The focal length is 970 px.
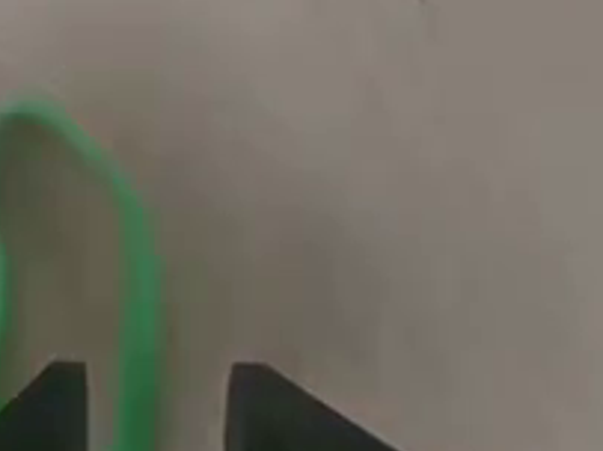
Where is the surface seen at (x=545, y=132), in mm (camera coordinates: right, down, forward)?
(26, -10, 119)

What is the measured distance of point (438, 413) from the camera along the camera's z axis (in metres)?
0.120

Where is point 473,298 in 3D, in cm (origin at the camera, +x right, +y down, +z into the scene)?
(1.9, 0.8, 11.9)

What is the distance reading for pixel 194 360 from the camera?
0.112m

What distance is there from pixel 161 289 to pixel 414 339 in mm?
30

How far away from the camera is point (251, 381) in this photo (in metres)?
0.101

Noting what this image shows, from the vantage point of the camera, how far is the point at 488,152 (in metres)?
0.118

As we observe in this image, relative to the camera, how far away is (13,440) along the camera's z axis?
3.03 inches

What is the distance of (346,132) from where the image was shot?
0.372 feet

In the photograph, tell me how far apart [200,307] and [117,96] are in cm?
2.6

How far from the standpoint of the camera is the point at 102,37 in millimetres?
106

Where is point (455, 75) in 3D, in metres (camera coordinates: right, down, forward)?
(0.016, -0.017, 0.116)

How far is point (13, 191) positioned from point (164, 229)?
1.8 centimetres

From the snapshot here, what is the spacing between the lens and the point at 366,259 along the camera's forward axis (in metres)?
0.116

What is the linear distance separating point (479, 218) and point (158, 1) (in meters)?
0.044

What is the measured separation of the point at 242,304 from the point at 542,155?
1.48 inches

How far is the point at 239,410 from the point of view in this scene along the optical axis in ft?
0.331

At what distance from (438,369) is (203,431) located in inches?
1.11
